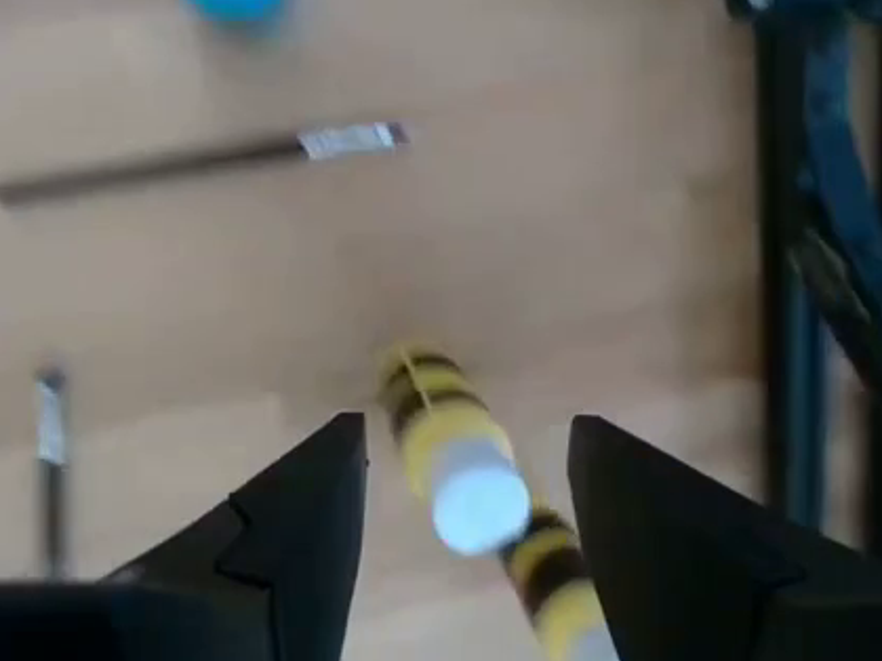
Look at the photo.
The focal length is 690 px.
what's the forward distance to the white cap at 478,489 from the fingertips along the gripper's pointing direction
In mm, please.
Roughly 63 millimetres.
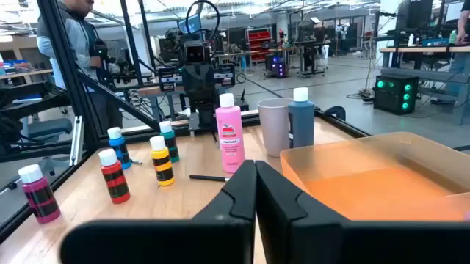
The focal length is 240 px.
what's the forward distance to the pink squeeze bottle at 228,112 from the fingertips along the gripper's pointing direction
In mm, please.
Roughly 344 millimetres.
